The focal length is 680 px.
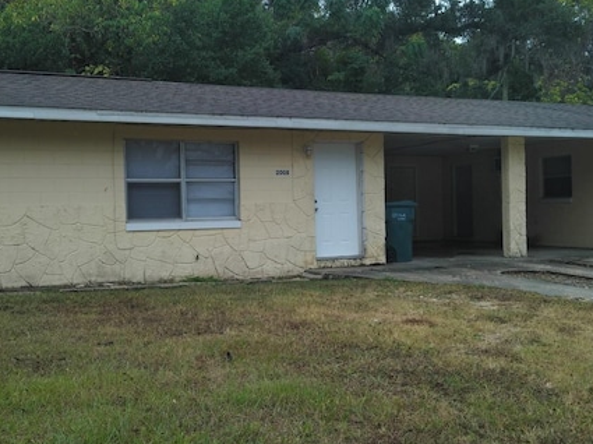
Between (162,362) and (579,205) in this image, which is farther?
(579,205)

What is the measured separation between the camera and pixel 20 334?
638 cm

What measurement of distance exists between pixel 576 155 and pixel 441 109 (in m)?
4.10

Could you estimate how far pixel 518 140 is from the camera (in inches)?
546

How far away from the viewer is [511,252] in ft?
45.7

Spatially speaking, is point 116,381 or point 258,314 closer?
point 116,381

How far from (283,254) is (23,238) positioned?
4277mm

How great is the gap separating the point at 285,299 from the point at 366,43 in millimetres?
25036

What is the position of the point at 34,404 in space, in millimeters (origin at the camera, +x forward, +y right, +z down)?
(4124, -1605, 1114)

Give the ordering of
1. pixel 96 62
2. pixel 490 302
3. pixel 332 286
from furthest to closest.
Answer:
pixel 96 62
pixel 332 286
pixel 490 302

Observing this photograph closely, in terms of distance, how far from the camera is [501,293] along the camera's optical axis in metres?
9.19

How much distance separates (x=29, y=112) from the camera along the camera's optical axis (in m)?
9.39

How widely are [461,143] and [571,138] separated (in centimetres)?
223

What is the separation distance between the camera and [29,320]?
23.5 ft

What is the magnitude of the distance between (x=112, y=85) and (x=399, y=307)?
686 centimetres

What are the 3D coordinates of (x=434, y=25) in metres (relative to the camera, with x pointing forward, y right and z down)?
(34.68, 6.91, -9.84)

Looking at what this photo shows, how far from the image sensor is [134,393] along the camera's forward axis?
4405 mm

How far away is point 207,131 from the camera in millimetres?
11154

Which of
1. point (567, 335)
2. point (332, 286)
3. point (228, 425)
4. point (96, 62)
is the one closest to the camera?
point (228, 425)

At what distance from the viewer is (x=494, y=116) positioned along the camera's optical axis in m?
14.2

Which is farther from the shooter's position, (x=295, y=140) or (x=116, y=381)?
(x=295, y=140)

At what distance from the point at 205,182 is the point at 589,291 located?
6.00m

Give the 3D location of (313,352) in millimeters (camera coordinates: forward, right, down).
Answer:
(5654, 134, 1071)
